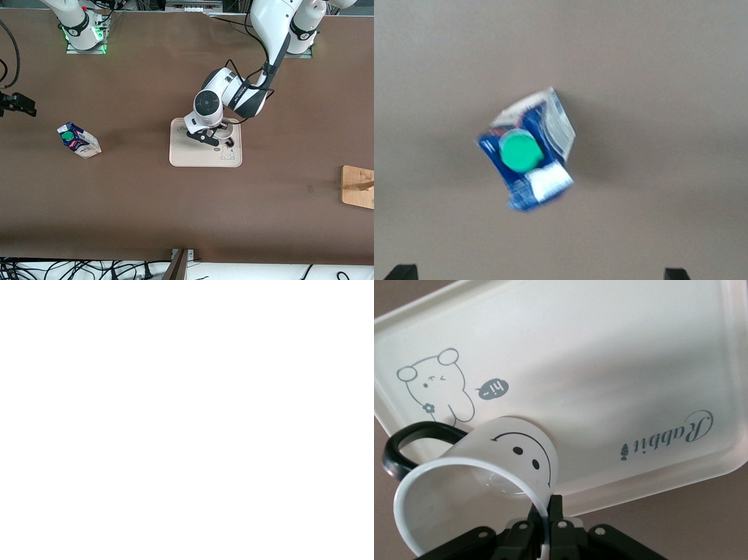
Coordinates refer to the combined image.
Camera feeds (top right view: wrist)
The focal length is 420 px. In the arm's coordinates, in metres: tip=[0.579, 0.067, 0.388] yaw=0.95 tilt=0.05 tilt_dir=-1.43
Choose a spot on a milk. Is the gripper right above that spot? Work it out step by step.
Milk: pixel (533, 151)
Where the gripper would land: (572, 129)
Error right in the picture: about -0.031 m
Error up in the picture: about 0.005 m (as if seen from straight overhead; perspective puts the point's pixel below the landing spot)
Picture right, in the arm's axes = (cos(yaw), sin(yaw)) = (cos(0.95), sin(0.95)) = (0.582, 0.813)
Picture up, in the arm's axes = (-sin(yaw), cos(yaw)) = (-0.813, 0.582)
Move = error right * picture right + error up * picture up = -0.031 * (0.582, 0.813) + 0.005 * (-0.813, 0.582) = (-0.022, -0.022) m
New position = tip + move = (0.579, 0.067) + (-0.022, -0.022) = (0.557, 0.045) m
Length of the move = sqrt((-0.022)^2 + (-0.022)^2) = 0.031 m
Lined up (within 0.02 m)? 0.031 >= 0.02, so no
